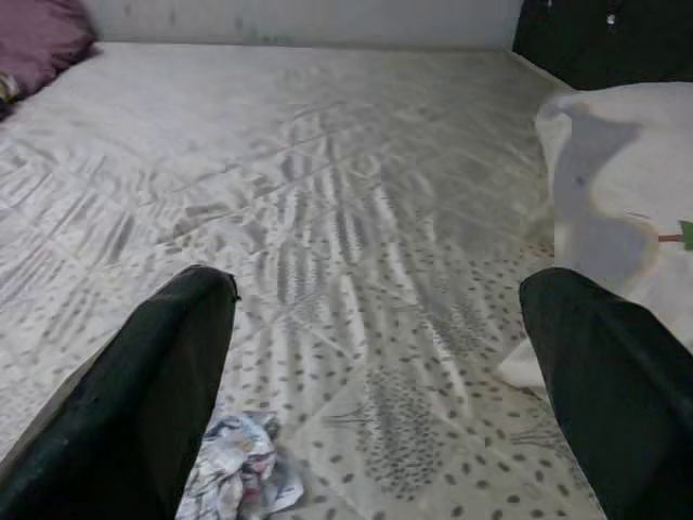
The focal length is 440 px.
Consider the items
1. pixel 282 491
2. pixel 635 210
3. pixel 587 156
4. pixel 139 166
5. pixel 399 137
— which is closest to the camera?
pixel 282 491

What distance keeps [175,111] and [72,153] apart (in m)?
0.222

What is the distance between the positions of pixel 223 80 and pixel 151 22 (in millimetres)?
447

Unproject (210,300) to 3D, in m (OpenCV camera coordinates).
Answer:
(-0.026, 0.008, 0.085)

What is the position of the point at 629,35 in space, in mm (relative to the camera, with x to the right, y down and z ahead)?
(588, -459, 898)

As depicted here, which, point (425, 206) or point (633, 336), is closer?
point (633, 336)

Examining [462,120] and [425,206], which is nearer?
[425,206]

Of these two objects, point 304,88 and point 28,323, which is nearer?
point 28,323

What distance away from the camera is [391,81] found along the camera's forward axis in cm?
106.2

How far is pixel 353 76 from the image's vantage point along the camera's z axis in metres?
1.082

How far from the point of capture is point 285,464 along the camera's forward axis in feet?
1.012

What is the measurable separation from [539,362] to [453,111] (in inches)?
35.54

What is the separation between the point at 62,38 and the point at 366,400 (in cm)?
118.0

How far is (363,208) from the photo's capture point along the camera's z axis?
59.7cm

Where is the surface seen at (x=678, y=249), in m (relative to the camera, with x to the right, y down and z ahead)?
(0.260, -0.006, 0.339)

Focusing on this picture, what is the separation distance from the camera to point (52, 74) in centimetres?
97.0

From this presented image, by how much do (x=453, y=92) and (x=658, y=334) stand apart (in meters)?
1.043

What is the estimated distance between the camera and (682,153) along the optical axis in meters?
0.426

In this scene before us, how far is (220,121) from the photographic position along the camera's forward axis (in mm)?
817

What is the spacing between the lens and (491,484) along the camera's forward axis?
1.014 ft

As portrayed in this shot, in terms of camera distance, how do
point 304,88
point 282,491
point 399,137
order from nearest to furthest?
point 282,491, point 399,137, point 304,88

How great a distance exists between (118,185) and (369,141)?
0.411 metres

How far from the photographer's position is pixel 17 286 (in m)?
0.451
